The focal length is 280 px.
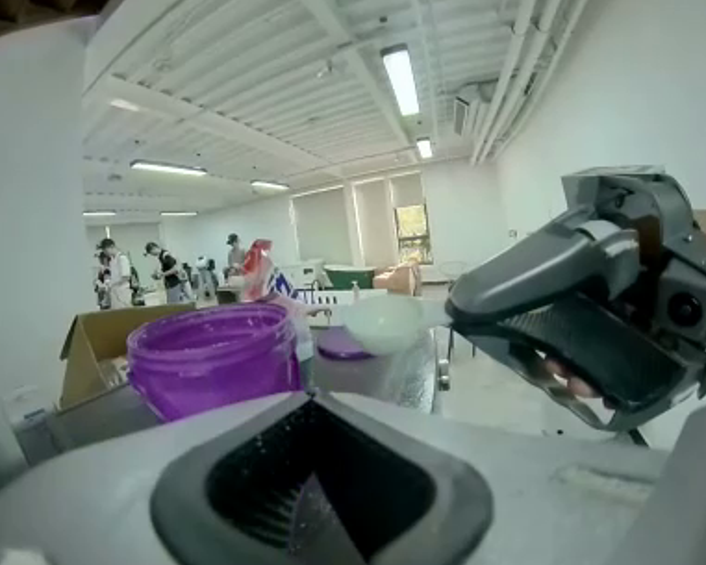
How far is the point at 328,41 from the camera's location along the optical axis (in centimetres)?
167.8

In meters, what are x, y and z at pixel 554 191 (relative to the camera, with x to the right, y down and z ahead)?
(2.047, -0.852, 2.483)

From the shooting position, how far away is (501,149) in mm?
3955

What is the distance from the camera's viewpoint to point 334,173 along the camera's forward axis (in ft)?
13.749

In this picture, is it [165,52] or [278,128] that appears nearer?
[165,52]

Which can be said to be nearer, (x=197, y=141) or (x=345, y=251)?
(x=197, y=141)

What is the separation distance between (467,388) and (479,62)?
289.5 centimetres

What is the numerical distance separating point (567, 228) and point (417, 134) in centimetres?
453.2

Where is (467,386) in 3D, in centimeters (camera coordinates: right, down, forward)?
(97.0, 87.0, 228.0)

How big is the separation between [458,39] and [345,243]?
3149mm

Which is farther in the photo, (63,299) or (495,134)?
(495,134)

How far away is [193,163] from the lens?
3.493m

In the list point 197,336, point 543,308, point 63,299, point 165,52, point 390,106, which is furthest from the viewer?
point 390,106

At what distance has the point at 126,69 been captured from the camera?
1334 mm

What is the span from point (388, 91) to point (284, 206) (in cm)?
245.0

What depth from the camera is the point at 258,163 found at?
3828 mm

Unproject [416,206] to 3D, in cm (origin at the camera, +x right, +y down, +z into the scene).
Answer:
(100.6, -117.6, 430.9)

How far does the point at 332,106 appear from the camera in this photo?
276.1 cm

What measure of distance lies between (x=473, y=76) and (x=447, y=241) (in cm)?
242.2

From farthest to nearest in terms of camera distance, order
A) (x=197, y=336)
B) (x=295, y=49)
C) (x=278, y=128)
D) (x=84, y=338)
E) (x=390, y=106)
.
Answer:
(x=278, y=128) → (x=390, y=106) → (x=295, y=49) → (x=84, y=338) → (x=197, y=336)

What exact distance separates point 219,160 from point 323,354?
4107mm

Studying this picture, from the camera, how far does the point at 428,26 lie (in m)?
1.604

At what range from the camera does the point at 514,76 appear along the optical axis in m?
2.010
